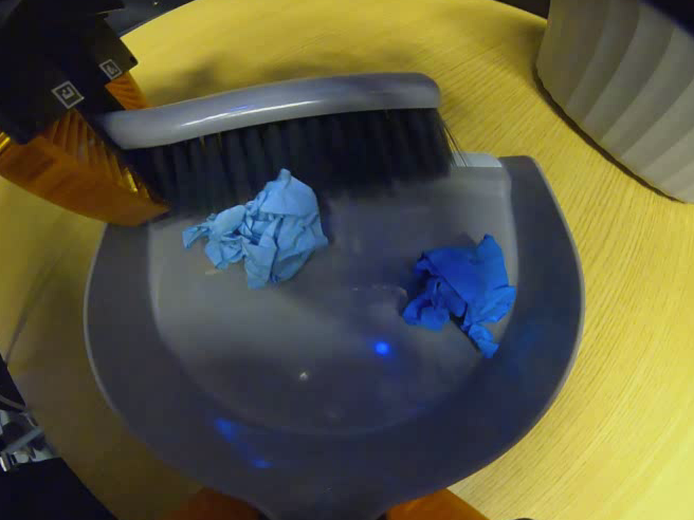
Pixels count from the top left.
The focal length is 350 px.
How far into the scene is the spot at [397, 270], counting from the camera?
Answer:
15.0 cm.
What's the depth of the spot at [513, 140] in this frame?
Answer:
I'd say 17.9 cm.
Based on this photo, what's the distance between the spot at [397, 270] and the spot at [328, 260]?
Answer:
Close to 3.1 cm.
